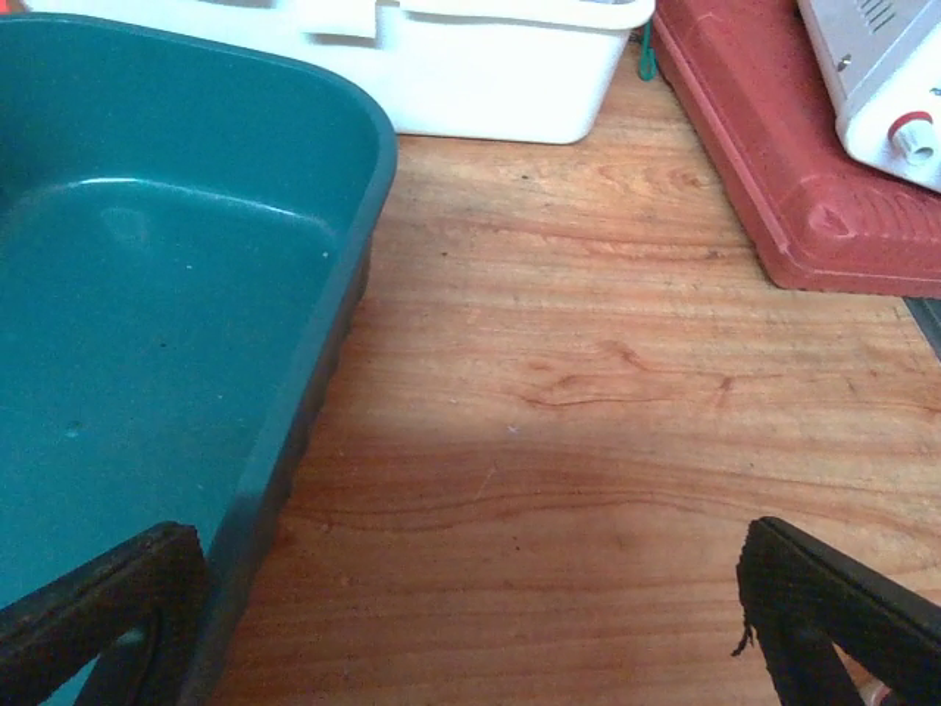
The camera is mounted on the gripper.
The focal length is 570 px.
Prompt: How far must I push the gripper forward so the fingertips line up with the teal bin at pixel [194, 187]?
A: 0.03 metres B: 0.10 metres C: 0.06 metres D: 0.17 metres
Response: D

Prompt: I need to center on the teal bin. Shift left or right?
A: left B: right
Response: A

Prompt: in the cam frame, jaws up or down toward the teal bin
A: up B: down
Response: A

